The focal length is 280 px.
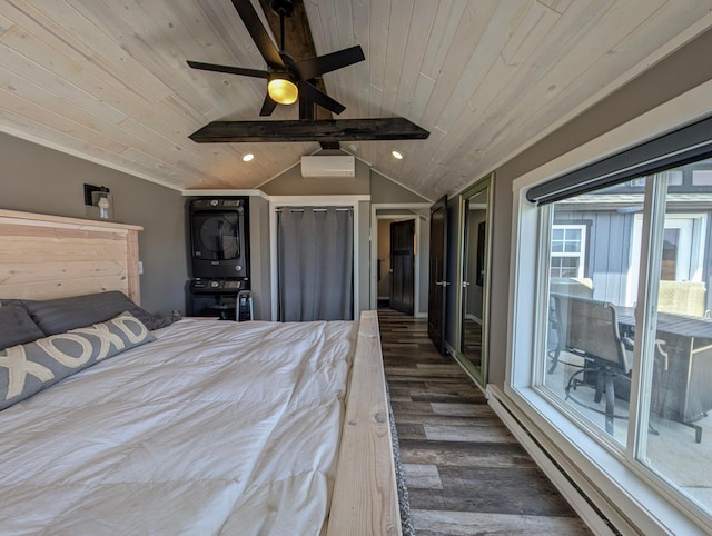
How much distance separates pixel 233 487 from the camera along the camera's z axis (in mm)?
667

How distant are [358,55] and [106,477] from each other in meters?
1.85

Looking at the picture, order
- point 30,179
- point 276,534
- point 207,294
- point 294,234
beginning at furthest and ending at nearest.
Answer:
point 294,234
point 207,294
point 30,179
point 276,534

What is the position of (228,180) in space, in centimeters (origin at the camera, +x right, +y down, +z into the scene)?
(-167, -115, 367)

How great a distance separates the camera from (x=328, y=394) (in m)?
1.12

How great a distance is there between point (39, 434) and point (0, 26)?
1.80 meters

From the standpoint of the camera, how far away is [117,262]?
7.96ft

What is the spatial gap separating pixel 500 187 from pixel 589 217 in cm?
75

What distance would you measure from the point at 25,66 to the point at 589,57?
2.76 m

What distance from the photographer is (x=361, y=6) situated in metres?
1.45

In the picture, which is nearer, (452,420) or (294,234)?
(452,420)

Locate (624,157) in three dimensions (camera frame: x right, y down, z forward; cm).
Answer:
(116, -48, 121)

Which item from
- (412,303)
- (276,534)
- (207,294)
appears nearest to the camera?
(276,534)

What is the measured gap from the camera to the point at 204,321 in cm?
230

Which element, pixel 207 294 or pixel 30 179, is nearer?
pixel 30 179

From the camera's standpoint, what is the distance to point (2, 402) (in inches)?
40.2

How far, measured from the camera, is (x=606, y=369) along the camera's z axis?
1.66 m

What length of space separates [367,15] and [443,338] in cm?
323

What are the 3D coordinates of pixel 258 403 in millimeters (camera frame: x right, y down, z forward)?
(-365, 507, 1049)

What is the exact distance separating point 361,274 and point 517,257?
2.39m

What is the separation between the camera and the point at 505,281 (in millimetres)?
2301

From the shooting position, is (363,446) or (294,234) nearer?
(363,446)

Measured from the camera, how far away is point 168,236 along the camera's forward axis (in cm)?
312
